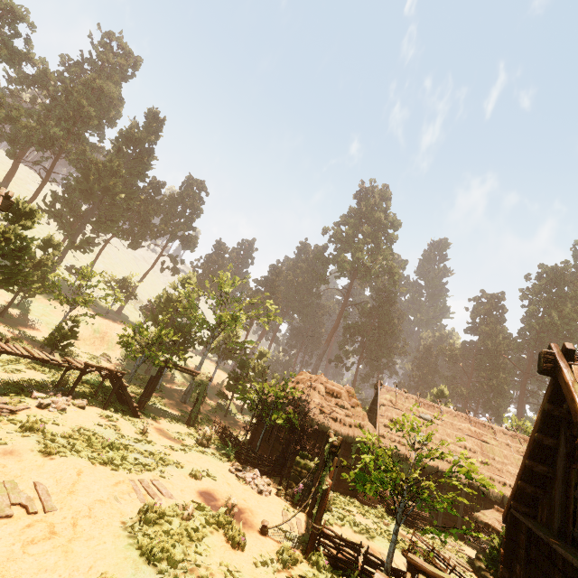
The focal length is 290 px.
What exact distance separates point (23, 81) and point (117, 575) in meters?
60.1

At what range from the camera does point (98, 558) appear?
6375 millimetres

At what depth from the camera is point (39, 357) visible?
42.1ft

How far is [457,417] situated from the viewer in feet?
77.8

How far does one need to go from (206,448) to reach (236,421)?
1469 centimetres

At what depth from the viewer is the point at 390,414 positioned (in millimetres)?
22656

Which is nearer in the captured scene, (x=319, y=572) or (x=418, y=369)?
(x=319, y=572)

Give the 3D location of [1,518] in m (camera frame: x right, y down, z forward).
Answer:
(-6.41, 5.12, 6.44)

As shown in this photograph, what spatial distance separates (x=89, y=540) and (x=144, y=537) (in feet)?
4.12

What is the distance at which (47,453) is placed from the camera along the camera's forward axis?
9172mm

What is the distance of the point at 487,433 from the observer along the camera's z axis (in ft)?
74.9

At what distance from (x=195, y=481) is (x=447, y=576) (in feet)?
31.2

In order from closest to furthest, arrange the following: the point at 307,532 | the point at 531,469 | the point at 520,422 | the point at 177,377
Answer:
the point at 531,469 → the point at 307,532 → the point at 520,422 → the point at 177,377

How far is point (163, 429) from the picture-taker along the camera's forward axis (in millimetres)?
17562

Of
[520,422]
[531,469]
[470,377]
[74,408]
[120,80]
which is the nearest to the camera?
[531,469]

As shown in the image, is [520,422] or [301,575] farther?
[520,422]

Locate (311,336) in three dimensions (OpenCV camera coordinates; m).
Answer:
(5.19, 11.13, 67.81)

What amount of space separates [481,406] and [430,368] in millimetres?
10920

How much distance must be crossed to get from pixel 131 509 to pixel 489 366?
6274cm

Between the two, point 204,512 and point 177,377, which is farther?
point 177,377

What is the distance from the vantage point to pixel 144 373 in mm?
36156

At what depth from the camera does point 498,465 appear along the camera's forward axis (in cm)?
2023

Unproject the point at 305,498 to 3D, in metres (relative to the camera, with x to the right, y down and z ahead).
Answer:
(0.80, 10.02, 13.80)
